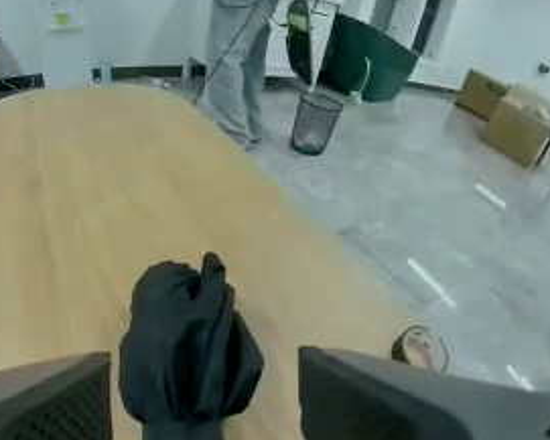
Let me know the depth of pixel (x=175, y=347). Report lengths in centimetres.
In this image, the depth of pixel (x=175, y=347) is roughly 16.2 centimeters.
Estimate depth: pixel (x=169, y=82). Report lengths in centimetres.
Pixel (x=169, y=82) is at a depth of 184.6 centimeters.
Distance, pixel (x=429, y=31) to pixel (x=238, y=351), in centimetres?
distance from pixel (x=429, y=31) to pixel (x=238, y=351) is roughly 488.3 centimeters
